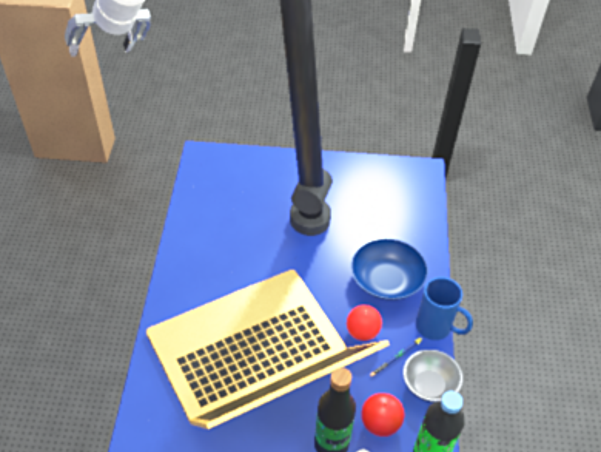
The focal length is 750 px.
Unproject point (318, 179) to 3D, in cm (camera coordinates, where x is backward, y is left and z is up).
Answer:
(-146.2, -3.3, 8.8)

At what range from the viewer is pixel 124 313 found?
2349mm

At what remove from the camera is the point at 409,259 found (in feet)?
4.93

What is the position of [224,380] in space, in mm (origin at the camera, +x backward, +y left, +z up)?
(-1311, 137, -276)

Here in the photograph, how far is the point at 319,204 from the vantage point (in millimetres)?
1479

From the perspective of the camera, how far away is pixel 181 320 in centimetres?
139.4

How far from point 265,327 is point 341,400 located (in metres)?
0.32

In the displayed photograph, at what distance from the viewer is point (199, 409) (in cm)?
127.3

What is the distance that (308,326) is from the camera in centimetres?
139.2

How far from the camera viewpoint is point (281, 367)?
133.1cm

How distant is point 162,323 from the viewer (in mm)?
1388

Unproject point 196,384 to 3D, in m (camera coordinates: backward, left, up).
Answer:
(-1.303, 0.186, -0.283)

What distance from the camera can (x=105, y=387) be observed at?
2173 millimetres
